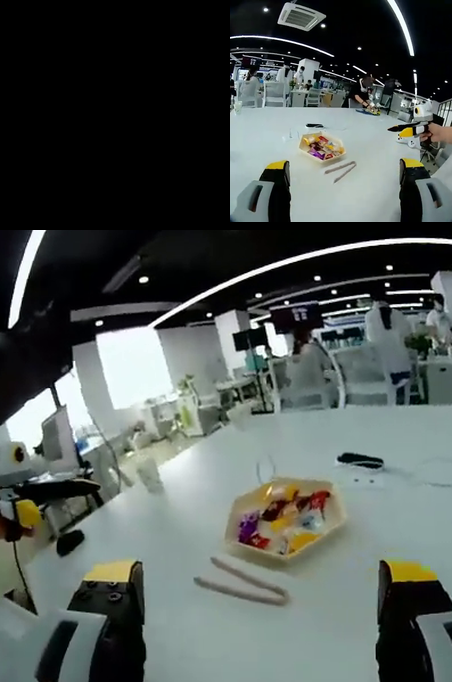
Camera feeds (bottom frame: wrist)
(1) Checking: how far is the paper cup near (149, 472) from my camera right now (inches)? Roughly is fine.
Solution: 28 in
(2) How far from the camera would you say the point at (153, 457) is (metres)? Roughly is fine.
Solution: 3.95 m
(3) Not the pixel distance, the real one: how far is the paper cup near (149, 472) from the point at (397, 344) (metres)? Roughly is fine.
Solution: 2.13 m
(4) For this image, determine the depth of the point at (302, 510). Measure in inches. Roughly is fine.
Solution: 15 in
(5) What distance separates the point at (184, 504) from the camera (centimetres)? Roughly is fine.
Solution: 58 cm
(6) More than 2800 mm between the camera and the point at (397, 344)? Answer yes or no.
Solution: no
